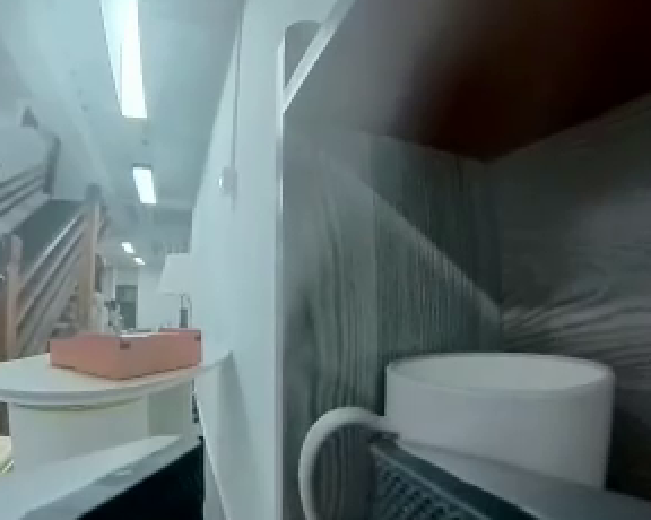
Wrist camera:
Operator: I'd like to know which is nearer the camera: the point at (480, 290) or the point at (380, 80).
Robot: The point at (380, 80).
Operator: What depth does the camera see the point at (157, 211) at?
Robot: The point at (157, 211) sits about 143.9 inches away.
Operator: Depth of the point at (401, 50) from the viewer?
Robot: Roughly 4.3 inches from the viewpoint.
